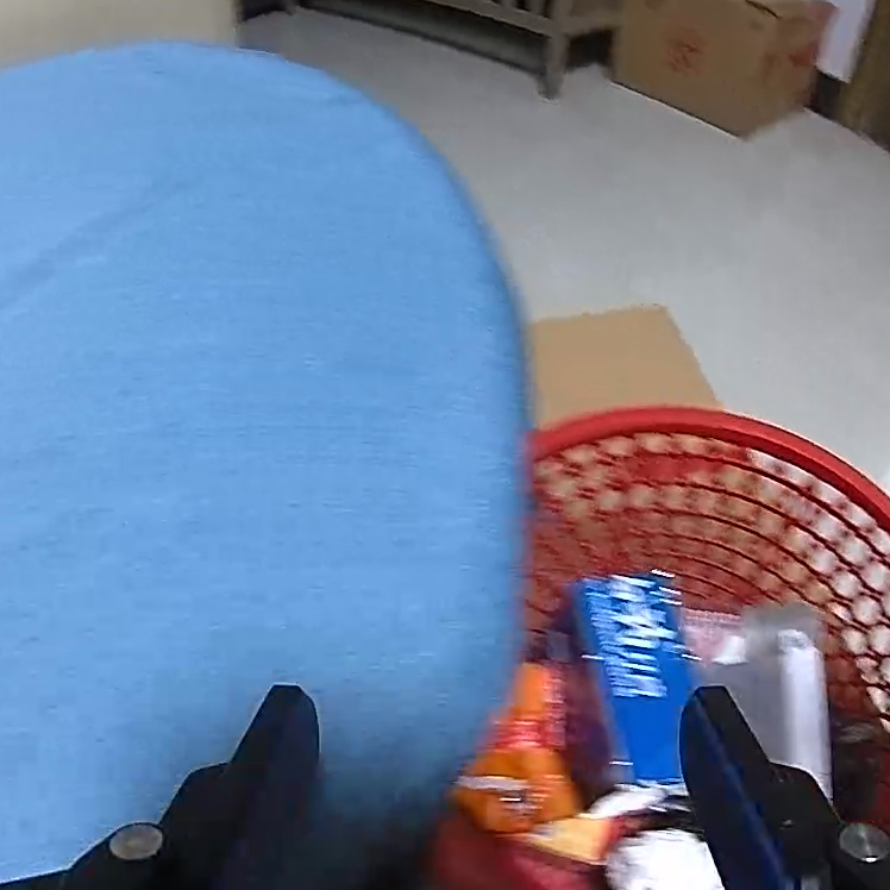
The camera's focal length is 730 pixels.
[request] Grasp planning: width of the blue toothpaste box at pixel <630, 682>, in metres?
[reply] about 0.049 metres
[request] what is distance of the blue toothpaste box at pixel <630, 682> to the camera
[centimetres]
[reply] about 26.4 centimetres
